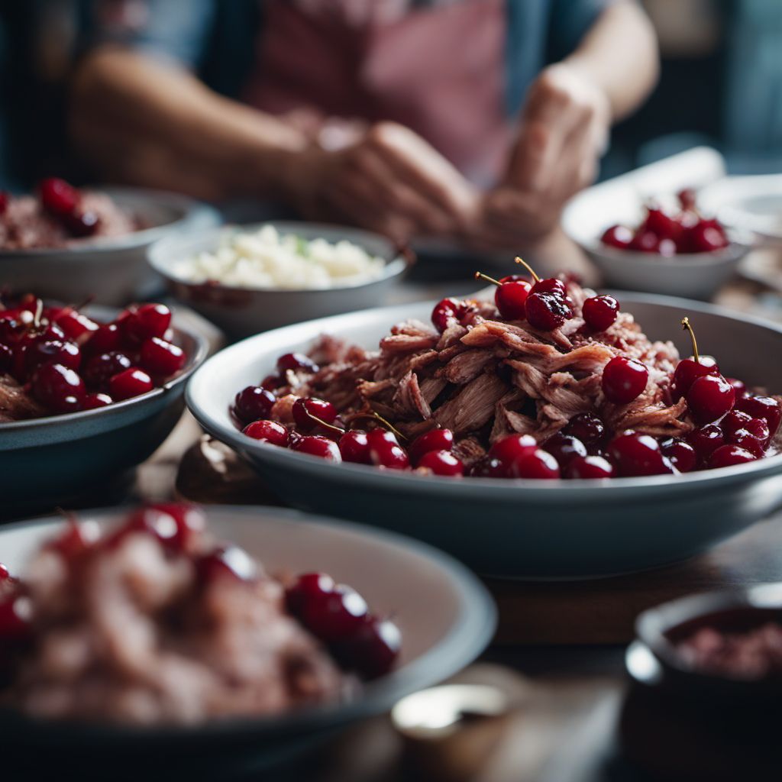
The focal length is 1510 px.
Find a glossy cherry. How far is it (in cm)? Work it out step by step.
Location: (334, 613)
Opposite edges: (302, 622), (366, 605)
Apparent size = sqrt((366 - 302)**2 + (622 - 605)**2) = 66 px
Physical size ~ 2.1 cm
Depth = focal length * physical size / apparent size = 1510 * 2.1 / 66 = 48.0 cm
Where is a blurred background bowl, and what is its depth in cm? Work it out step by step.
Location: (275, 300)
Opposite edges: (167, 284), (402, 277)
Apparent size = sqrt((402 - 167)**2 + (284 - 277)**2) = 235 px
Physical size ~ 11.9 cm
Depth = focal length * physical size / apparent size = 1510 * 11.9 / 235 = 76.5 cm
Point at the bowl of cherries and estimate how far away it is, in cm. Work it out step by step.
Location: (664, 250)
Opposite edges: (569, 234), (746, 253)
Apparent size = sqrt((746 - 569)**2 + (253 - 234)**2) = 178 px
Physical size ~ 10.2 cm
Depth = focal length * physical size / apparent size = 1510 * 10.2 / 178 = 86.5 cm
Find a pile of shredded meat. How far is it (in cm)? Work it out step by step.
Location: (490, 379)
Opposite edges: (287, 379), (672, 372)
Apparent size = sqrt((672 - 287)**2 + (379 - 372)**2) = 385 px
Physical size ~ 15.0 cm
Depth = focal length * physical size / apparent size = 1510 * 15.0 / 385 = 58.8 cm
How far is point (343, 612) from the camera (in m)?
0.466
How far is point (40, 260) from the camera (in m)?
0.780
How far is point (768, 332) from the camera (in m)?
0.664
